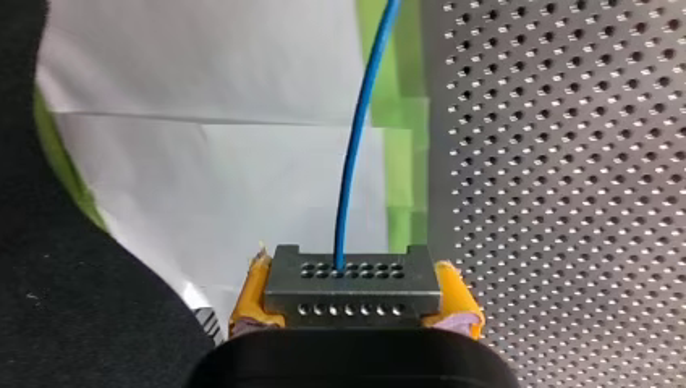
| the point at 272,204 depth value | 53.4 cm |
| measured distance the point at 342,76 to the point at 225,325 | 43.9 cm |
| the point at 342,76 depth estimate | 42.6 cm |
